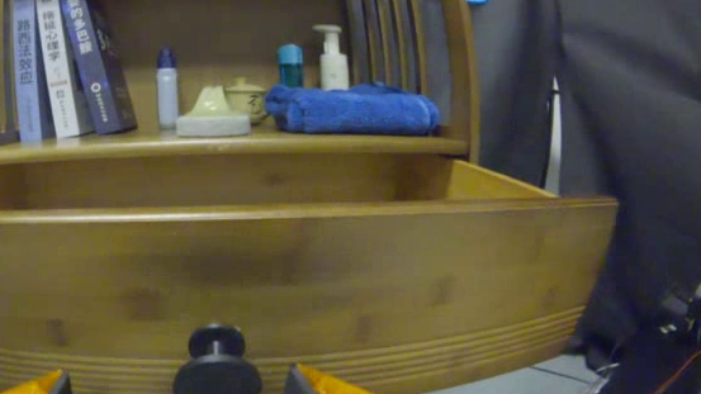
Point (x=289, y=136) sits 42.2 centimetres from the camera.
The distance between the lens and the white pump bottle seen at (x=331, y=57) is 63.0 centimetres.
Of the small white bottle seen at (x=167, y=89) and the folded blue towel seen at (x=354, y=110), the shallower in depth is the folded blue towel.
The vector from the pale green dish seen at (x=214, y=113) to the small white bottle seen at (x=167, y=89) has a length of 21.6 centimetres.
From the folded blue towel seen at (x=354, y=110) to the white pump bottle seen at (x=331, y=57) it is 23.9 centimetres.
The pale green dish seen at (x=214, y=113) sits 39.2 centimetres from the camera.
